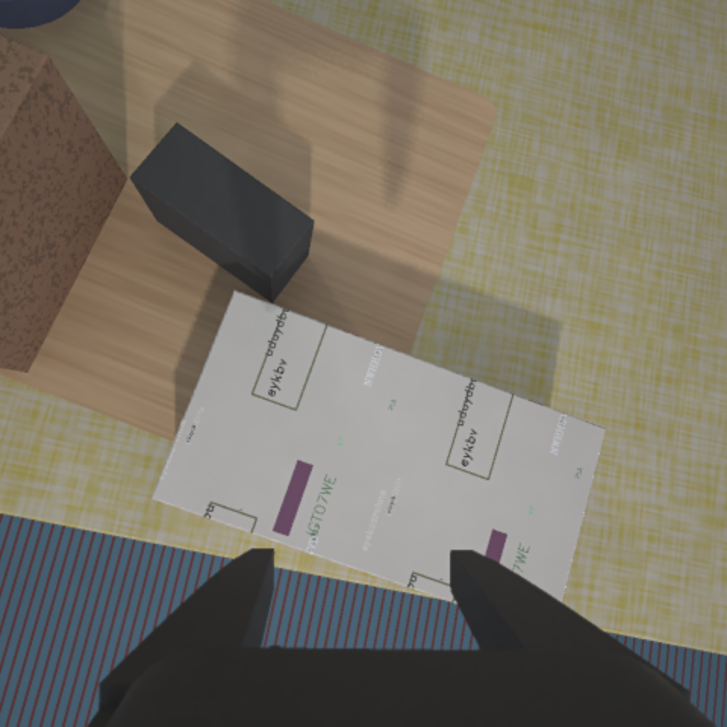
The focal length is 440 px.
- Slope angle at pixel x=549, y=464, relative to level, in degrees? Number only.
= 0
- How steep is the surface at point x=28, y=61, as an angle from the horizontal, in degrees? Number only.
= 0
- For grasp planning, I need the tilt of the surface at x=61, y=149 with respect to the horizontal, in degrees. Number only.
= 90
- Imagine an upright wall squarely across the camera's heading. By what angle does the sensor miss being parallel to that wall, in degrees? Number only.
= 77
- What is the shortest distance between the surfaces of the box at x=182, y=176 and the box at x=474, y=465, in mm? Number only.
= 11
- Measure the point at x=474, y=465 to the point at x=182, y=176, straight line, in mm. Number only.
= 191
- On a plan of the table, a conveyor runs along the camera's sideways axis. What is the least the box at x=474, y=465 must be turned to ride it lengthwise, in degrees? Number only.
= 19
